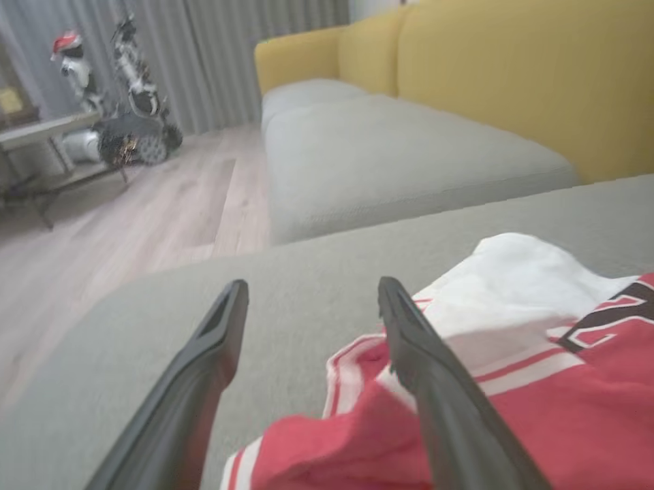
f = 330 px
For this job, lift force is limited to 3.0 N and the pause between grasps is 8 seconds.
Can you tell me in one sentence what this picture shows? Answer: Two dark gripper fingers reach toward a crumpled red and white garment lying on a grey sofa seat with a yellow backrest behind it.
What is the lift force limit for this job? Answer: 3.0 N
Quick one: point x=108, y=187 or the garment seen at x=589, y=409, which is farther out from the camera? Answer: point x=108, y=187
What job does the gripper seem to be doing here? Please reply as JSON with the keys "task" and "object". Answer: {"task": "picking up or handling clothing", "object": "red and white garment"}
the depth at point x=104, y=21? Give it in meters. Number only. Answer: 2.82
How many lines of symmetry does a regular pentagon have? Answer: A regular pentagon has five lines of symmetry.
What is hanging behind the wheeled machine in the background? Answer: Grey curtains
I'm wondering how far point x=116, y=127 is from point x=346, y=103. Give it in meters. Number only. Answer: 2.14
